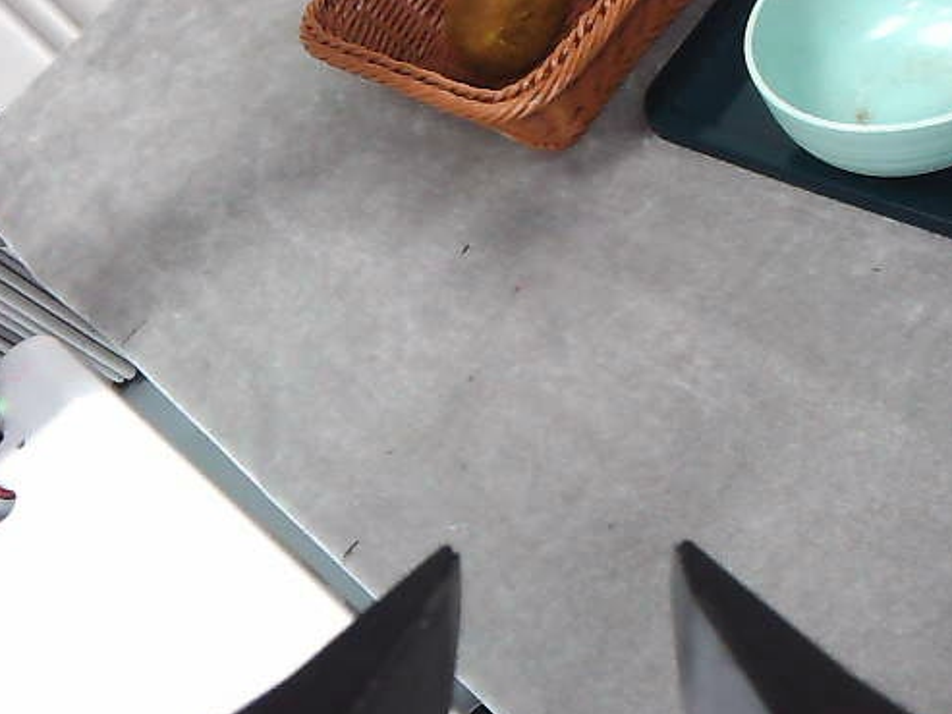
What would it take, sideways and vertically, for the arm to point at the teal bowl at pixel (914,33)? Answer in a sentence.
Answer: Go 0.155 meters to the right and 0.069 meters up.
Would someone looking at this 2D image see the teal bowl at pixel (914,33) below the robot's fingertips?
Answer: No.
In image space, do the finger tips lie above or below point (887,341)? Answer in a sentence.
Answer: The finger tips appear below point (887,341) in the image.
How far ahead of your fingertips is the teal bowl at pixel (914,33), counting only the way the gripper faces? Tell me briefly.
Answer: About 0.308 meters.
